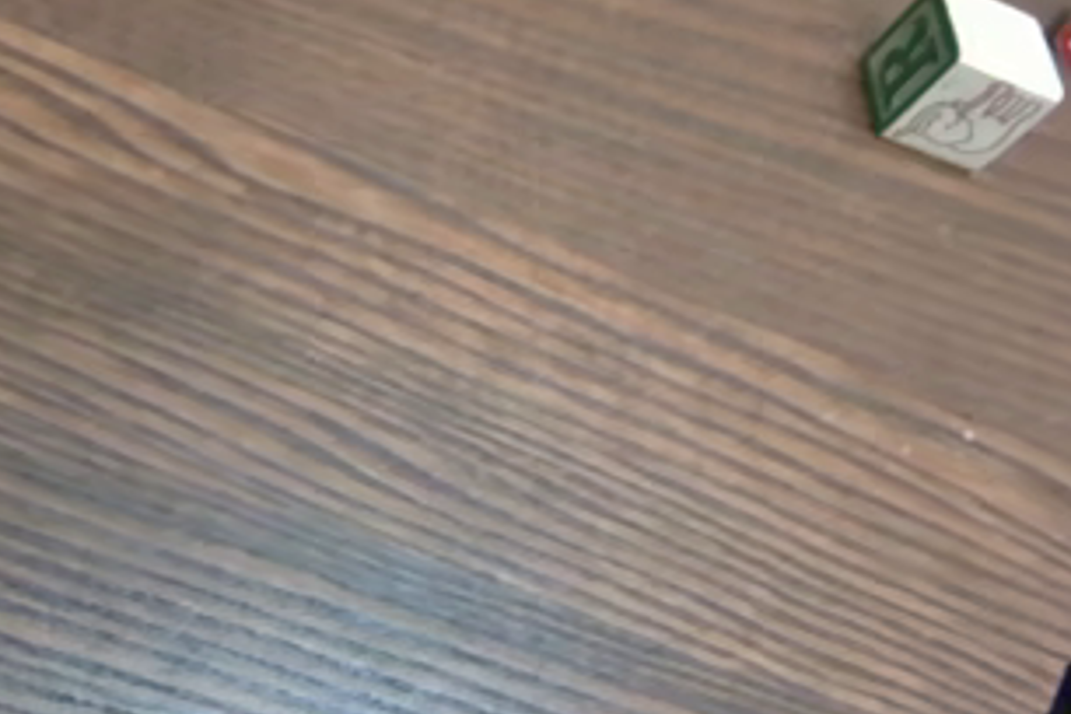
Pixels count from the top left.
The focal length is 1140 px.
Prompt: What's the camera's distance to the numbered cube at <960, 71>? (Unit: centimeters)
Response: around 26.0 centimeters

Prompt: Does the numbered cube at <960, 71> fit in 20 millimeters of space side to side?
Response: nope

